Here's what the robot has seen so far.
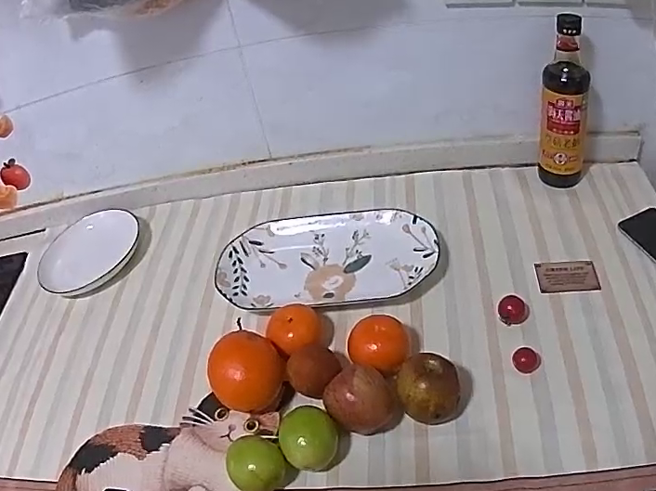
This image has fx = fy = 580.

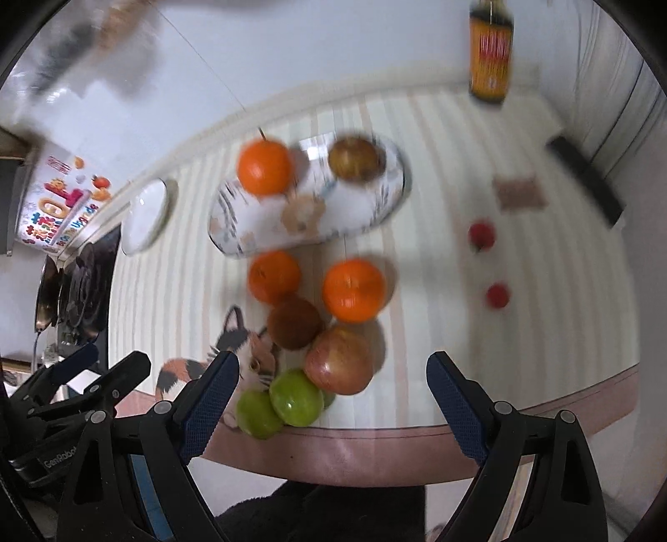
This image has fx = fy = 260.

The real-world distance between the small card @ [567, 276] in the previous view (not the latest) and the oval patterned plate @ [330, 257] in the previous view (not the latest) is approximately 29.3 cm.
